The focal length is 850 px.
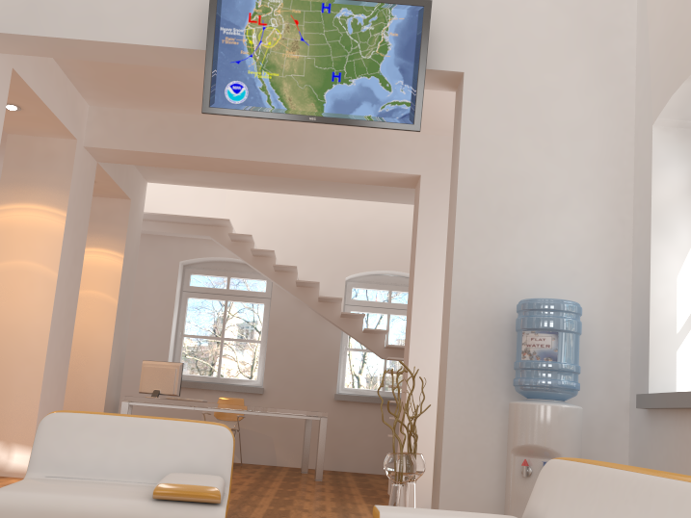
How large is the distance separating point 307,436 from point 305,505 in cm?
359

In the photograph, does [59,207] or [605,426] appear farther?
[59,207]

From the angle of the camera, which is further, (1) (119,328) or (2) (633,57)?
(1) (119,328)

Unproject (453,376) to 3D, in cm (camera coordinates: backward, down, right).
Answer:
(-520, 72, 66)

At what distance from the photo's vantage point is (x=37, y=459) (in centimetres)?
386

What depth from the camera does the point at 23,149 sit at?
769cm

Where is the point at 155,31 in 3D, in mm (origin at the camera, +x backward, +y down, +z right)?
(-5541, -1482, -1235)

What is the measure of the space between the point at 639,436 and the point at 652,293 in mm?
841

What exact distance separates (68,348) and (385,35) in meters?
4.49

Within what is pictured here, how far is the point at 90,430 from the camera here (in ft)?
13.0

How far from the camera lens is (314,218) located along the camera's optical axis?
39.1 feet

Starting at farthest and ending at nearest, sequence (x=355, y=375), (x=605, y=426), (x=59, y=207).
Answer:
1. (x=355, y=375)
2. (x=59, y=207)
3. (x=605, y=426)

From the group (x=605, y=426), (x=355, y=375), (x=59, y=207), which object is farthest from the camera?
(x=355, y=375)

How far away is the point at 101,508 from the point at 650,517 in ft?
6.77

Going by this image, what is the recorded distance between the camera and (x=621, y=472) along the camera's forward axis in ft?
8.42

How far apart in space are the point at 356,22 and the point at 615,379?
107 inches

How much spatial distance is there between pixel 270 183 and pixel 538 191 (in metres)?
5.30

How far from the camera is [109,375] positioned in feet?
31.5

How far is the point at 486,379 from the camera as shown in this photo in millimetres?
5203

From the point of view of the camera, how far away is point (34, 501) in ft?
10.8

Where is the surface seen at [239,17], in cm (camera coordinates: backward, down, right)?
(-534, -151, -66)

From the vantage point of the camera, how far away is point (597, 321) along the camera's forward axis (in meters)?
5.29

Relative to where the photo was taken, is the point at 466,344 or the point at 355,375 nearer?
the point at 466,344
